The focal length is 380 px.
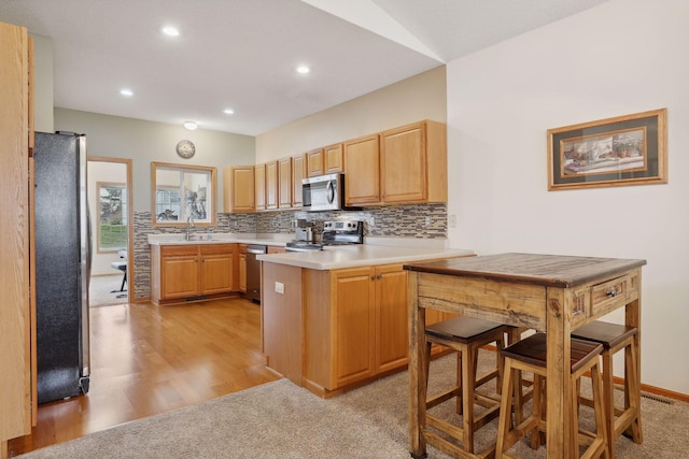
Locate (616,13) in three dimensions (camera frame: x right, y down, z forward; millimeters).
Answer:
(1838, -1463, 2592)

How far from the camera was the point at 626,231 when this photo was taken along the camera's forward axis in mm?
2580

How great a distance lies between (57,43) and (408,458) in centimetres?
403

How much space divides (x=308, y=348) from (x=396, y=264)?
34.0 inches

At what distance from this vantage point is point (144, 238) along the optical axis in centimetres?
562

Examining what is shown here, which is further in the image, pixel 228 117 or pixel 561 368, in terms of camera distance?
pixel 228 117

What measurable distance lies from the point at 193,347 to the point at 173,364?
430mm

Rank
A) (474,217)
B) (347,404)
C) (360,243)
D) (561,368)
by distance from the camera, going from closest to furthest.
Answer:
(561,368) → (347,404) → (474,217) → (360,243)

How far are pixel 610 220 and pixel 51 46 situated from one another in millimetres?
4502

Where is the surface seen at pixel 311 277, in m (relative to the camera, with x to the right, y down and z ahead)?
(-0.22, 0.32, 2.56)

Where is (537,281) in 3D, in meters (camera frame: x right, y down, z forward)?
(0.69, 0.19, 1.38)

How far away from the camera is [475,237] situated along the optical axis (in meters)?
3.45

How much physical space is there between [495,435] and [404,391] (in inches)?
26.2

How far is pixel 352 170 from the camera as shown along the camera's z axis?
4168 millimetres

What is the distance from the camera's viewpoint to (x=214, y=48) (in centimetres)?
333

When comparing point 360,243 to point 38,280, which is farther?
point 360,243

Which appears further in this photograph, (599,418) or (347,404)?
(347,404)

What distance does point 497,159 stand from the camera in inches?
129

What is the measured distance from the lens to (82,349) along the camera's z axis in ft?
8.33

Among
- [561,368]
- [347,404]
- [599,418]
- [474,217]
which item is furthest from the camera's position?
[474,217]

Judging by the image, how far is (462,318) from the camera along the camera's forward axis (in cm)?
208

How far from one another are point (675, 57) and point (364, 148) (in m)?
2.47

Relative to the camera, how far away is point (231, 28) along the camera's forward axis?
299cm
